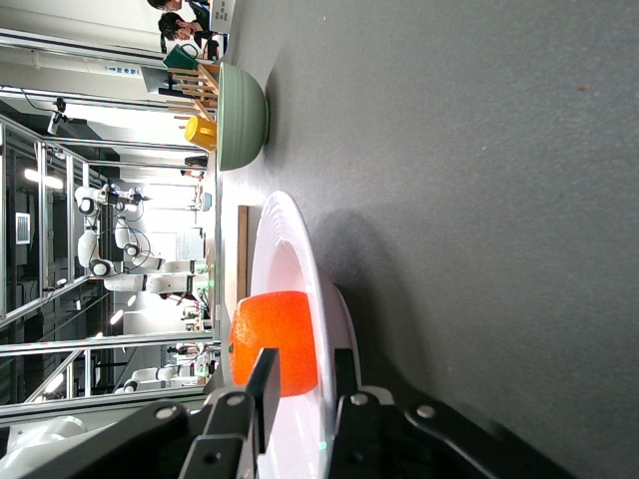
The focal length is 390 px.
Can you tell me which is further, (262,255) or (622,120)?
(262,255)

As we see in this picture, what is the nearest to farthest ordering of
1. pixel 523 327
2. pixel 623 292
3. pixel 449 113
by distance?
pixel 623 292
pixel 523 327
pixel 449 113

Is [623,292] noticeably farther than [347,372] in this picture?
No

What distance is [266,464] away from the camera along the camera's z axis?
10.62 inches

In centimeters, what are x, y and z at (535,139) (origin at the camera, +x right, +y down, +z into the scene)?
(5.4, -2.6, 9.6)

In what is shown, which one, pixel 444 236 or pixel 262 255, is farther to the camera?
pixel 262 255

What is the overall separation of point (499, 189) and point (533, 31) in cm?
4.0

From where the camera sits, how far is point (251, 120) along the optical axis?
44.2 cm

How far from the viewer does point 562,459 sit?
8.9 centimetres

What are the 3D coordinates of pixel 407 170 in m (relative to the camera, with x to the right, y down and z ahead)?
(0.034, -0.028, 0.156)

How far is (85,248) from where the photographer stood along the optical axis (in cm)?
238.3

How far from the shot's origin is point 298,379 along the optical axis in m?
0.20

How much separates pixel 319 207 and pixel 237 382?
124mm

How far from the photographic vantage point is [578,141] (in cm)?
8.6

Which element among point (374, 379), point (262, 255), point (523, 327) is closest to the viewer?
point (523, 327)

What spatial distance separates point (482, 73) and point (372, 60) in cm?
8.6

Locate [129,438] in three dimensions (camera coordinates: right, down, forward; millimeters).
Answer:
(-50, 51, 99)

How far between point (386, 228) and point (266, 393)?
85 mm

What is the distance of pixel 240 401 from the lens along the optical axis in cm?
11.8

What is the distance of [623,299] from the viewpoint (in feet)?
0.25

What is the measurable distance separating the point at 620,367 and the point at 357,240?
0.440 ft

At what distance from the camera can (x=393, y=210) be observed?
0.17m

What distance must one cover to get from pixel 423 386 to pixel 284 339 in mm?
83
